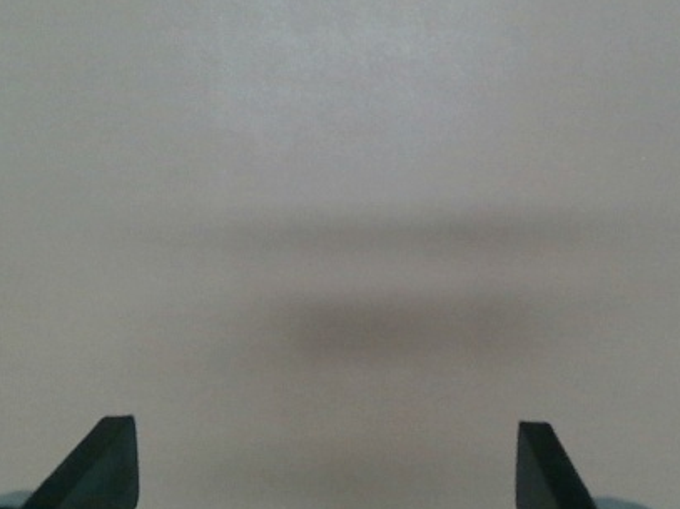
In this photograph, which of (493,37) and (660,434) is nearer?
(493,37)

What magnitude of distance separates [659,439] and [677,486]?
0.162ft

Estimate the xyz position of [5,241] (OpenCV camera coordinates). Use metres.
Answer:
(-0.288, -0.013, 0.571)

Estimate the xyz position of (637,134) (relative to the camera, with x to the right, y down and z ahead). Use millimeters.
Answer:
(253, -102, 529)

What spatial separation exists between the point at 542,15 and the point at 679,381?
34.5cm

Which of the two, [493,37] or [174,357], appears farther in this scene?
[174,357]

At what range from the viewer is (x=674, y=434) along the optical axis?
0.58 meters

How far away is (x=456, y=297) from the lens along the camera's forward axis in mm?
564

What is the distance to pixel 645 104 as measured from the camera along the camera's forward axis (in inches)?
20.62

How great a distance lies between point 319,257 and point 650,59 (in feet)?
1.07

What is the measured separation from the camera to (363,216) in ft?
1.82

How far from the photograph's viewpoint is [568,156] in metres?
0.54

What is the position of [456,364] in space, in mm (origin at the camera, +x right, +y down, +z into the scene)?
(104, 97, 577)

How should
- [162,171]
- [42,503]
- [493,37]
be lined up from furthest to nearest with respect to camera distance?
[162,171]
[493,37]
[42,503]

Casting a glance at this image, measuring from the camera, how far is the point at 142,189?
557 millimetres

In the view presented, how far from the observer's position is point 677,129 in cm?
52.7

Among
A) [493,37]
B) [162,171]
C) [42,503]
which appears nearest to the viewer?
[42,503]

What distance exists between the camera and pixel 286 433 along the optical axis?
0.60m

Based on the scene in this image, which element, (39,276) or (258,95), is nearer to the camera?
(258,95)

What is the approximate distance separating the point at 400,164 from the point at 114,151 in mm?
242

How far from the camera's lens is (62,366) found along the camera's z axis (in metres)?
0.59

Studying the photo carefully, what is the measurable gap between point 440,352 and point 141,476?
292 millimetres

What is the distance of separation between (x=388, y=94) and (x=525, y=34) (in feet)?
0.41
